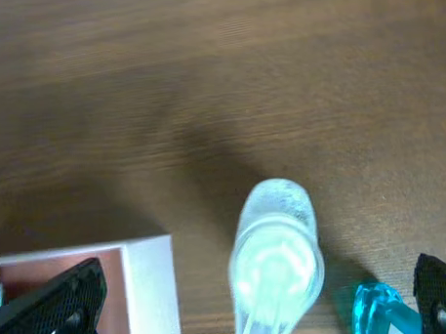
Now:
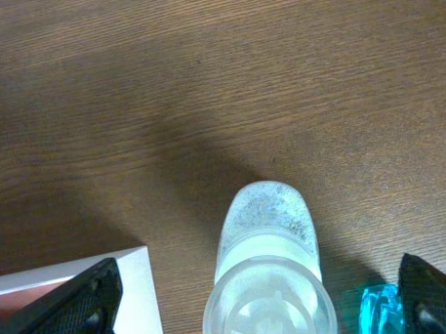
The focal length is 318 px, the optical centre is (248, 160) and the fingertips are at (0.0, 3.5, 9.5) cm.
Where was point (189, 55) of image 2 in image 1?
[219, 73]
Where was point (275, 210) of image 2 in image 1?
[285, 201]
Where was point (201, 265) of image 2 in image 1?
[216, 254]
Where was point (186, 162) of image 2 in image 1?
[210, 164]
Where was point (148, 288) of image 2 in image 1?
[168, 273]
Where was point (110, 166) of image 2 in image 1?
[144, 164]
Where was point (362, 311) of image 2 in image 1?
[355, 306]
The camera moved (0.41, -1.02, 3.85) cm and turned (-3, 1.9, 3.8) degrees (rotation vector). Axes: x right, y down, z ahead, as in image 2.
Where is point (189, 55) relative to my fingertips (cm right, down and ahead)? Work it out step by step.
In image 1: (219, 73)
Lens distortion: small, but the parallax is too slight for a reliable depth
Depth ≈ 26.3 cm
Right of the camera = (x - centre x) · depth / focal length = (189 - 248) · 26.3 / 318 = -4.9 cm
Down from the camera = (y - centre y) · depth / focal length = (55 - 160) · 26.3 / 318 = -8.7 cm
From the fingertips = (right, down, depth) - fingertips = (-4.9, -8.7, 26.3) - (0.0, 3.5, 9.5) = (-4.9, -12.2, 16.8) cm
Between the fingers? no
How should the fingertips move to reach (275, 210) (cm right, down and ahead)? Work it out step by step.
In image 1: (285, 201)
Lens distortion: small
Corrected for the turn = (285, 201) rotated by (3, -1.9, -3.8) degrees = (276, 182)
Disparity in y = 182 - 210 = -28 px
Pixels from centre = 182 - 160 = 22 px
Depth = (focal length · move down - pixels from centre · move ahead) / disparity = (318 · (-1.02) - 22 · 3.85) / (-28) = (-324.36 - 84.7) / (-28) = -409.06 / (-28) = 14.6 cm
Right of the camera = (x - centre x) · depth / focal length = (275 - 248) · 14.6 / 318 = 1.2 cm
Down from the camera = (y - centre y) · depth / focal length = (210 - 160) · 14.6 / 318 = 2.3 cm
From the fingertips = (right, down, depth) - fingertips = (1.2, 2.3, 14.6) - (0.0, 3.5, 9.5) = (1.2, -1.2, 5.1) cm
Between the fingers? no
